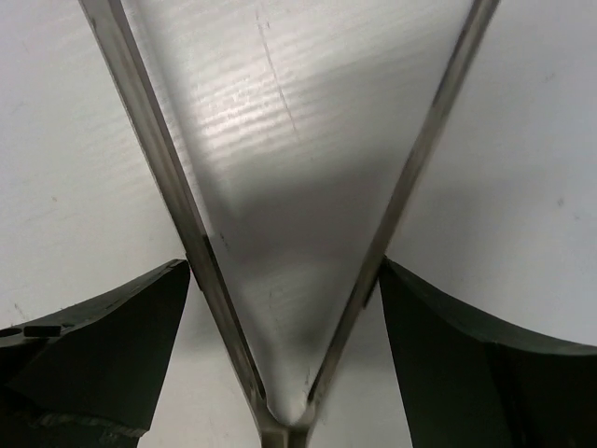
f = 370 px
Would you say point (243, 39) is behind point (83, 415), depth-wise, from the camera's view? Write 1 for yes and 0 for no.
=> 1
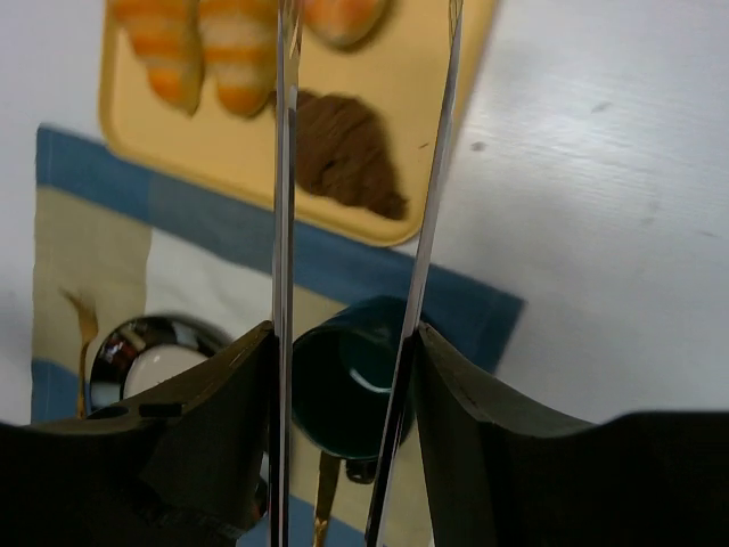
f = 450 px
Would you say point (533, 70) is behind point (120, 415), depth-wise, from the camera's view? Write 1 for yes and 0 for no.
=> 1
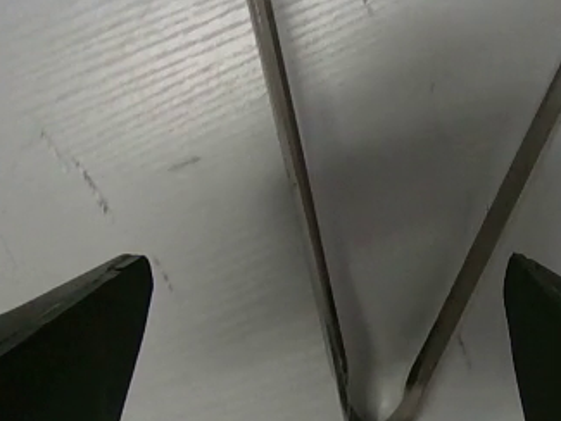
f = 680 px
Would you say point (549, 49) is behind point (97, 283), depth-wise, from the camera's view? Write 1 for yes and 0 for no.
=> 1
